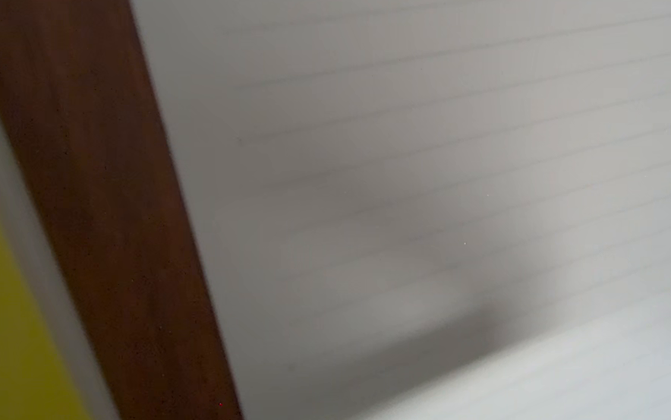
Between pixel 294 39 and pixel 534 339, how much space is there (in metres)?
0.080

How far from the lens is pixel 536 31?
0.092 meters

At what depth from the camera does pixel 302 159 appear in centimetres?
9.3

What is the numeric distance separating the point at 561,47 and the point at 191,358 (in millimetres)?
88

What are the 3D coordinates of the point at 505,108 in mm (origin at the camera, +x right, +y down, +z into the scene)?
(34, -19, 96)

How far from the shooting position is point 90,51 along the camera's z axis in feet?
0.275

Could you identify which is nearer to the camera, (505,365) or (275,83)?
(275,83)

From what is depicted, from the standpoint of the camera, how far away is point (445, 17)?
0.089 metres

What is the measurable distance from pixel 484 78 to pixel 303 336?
5.8 centimetres

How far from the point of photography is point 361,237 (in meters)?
0.099

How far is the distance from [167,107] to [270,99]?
0.61 inches

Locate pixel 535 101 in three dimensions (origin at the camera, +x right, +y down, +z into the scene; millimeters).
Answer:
(40, -20, 96)

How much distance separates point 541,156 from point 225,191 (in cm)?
6.1

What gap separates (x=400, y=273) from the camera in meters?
0.102

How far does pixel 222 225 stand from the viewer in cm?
9.4

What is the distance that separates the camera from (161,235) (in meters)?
0.093

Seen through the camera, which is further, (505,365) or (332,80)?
(505,365)

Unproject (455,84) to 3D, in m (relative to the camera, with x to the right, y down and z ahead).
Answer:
(0.023, -0.022, 0.093)

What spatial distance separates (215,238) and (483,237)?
5.1 cm

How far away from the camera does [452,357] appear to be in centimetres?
11.0
